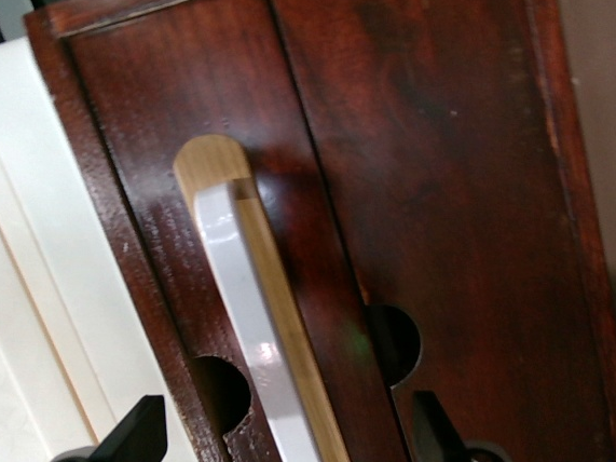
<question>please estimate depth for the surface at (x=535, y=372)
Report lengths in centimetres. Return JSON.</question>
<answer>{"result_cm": 19.3}</answer>
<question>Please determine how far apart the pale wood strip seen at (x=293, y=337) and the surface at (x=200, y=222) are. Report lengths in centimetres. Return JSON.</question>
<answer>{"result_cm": 6.8}</answer>
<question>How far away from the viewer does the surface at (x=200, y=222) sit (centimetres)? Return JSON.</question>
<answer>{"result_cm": 14.9}</answer>
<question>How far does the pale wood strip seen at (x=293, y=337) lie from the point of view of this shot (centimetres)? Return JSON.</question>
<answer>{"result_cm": 18.3}</answer>
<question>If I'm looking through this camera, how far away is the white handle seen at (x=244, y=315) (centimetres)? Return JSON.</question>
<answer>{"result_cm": 15.2}</answer>
